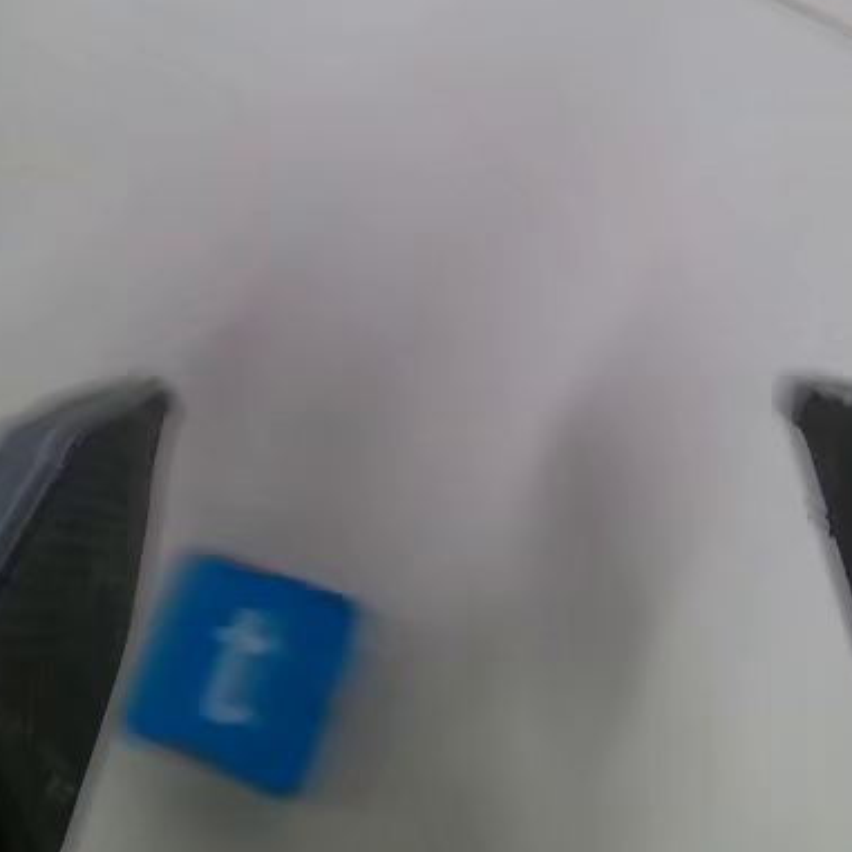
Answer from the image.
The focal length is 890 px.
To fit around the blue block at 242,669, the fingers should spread 2.8 centimeters.
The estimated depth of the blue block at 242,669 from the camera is 12.6 centimeters.
